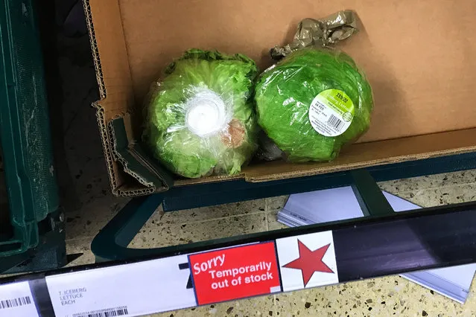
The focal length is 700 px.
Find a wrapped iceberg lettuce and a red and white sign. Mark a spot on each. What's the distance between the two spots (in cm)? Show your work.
Wrapped iceberg lettuce: pixel (314, 93), depth ≈ 82.5 cm
Red and white sign: pixel (235, 272), depth ≈ 67.1 cm
Gap across the image ≈ 21.0 cm
Depth gap = 82.5 − 67.1 = 15.4 cm
Total distance = √(gap across the image² + depth gap²) = √(21.0² + 15.4²) = 26.0 cm
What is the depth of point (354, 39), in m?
0.973
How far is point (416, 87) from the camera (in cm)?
98.0
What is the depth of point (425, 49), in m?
0.976
